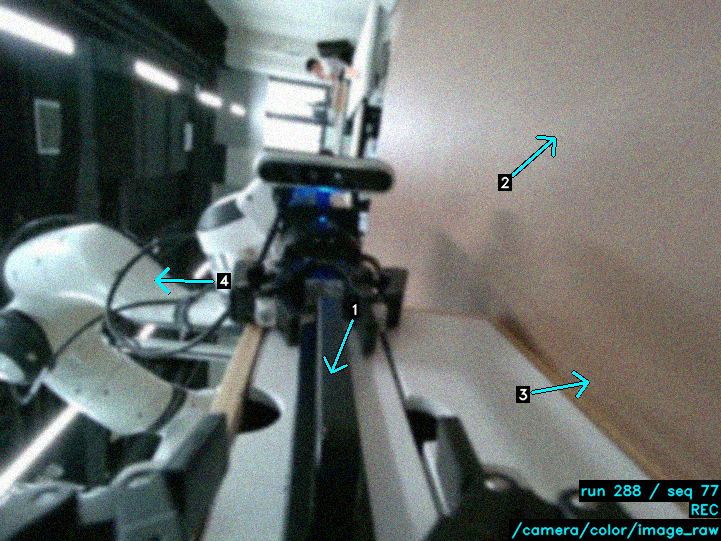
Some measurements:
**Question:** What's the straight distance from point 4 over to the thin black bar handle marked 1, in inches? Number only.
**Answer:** 17

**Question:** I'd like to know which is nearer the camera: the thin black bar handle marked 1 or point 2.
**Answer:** thin black bar handle marked 1

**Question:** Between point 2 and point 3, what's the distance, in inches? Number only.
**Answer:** 7

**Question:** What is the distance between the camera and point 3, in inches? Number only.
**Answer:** 10

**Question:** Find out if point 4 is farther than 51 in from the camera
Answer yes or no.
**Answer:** no

